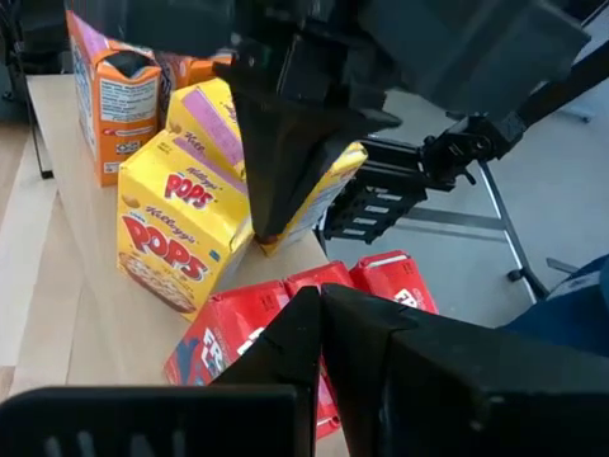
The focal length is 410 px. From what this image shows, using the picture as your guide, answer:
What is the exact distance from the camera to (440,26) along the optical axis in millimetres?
131

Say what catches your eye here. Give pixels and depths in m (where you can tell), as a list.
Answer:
- orange box (118, 102): 0.254 m
- yellow boxes (239, 154)

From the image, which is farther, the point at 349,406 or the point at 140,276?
the point at 140,276

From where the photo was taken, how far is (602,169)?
290.2 centimetres

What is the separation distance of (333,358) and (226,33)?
110mm

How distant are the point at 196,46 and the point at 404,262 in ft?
0.537

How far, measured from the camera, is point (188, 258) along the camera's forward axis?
0.790 ft

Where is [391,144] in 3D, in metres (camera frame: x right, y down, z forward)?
(0.148, -0.145, 0.717)

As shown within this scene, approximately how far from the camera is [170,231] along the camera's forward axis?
23.0 centimetres

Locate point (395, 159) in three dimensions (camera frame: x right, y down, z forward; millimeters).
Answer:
(153, -117, 708)

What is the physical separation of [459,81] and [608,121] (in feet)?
13.451

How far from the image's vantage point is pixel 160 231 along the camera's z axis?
0.235m

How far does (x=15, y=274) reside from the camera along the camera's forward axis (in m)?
0.394

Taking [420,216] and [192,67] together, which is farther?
[420,216]

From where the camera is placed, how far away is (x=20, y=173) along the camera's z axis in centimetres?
44.5

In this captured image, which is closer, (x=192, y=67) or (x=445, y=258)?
(x=192, y=67)

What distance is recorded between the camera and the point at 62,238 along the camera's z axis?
429 millimetres

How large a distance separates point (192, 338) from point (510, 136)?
565 mm
